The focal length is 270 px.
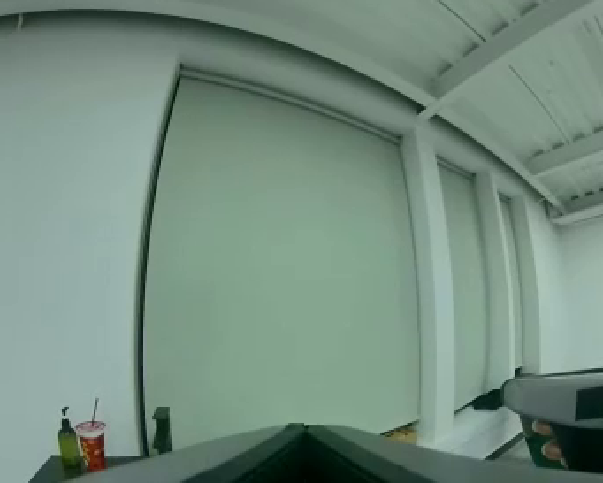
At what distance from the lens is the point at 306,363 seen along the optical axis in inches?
43.98

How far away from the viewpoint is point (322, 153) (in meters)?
1.52

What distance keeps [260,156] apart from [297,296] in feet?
2.35

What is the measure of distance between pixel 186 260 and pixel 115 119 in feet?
2.20

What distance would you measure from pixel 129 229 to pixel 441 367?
1.70m

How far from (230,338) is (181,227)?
506 mm

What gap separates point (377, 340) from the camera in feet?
4.34

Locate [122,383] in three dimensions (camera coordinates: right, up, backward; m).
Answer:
(-0.612, -0.455, -0.713)

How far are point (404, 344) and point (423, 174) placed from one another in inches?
43.35

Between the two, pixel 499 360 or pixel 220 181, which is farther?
pixel 499 360

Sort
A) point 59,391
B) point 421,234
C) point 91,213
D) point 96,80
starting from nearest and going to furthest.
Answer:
1. point 59,391
2. point 91,213
3. point 96,80
4. point 421,234

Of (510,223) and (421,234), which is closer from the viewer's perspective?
(421,234)

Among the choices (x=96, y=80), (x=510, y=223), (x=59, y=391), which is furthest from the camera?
(x=510, y=223)

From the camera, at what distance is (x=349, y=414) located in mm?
1128

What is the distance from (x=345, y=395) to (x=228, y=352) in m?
0.62

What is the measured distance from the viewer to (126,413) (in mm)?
683

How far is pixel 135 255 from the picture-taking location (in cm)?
86.2

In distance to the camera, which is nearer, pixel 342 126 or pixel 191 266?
pixel 191 266

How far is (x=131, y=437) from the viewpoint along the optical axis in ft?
2.17

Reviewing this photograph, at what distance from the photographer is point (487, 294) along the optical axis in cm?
197.7

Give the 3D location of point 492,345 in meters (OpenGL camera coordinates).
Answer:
(1.598, -0.799, -1.820)

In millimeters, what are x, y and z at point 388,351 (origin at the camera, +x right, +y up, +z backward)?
(483, -589, -1339)

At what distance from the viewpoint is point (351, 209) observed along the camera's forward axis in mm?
1492
